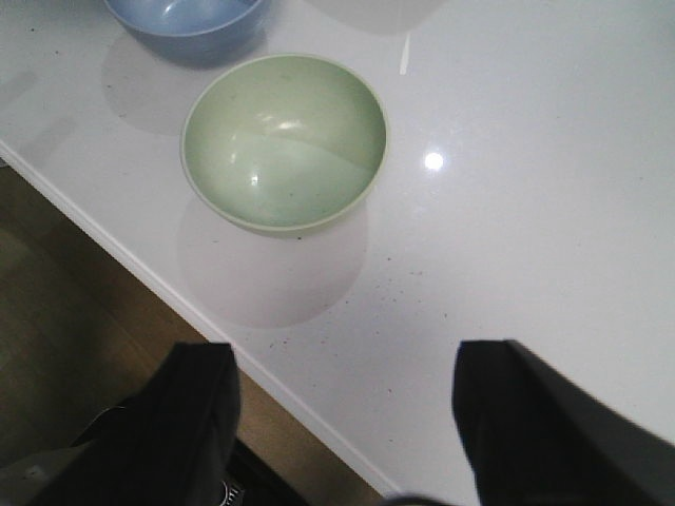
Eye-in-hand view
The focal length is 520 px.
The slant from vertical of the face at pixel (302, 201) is 87°.
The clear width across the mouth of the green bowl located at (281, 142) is 12 centimeters.
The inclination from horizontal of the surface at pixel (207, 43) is 74°.
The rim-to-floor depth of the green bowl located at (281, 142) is 5 centimeters.
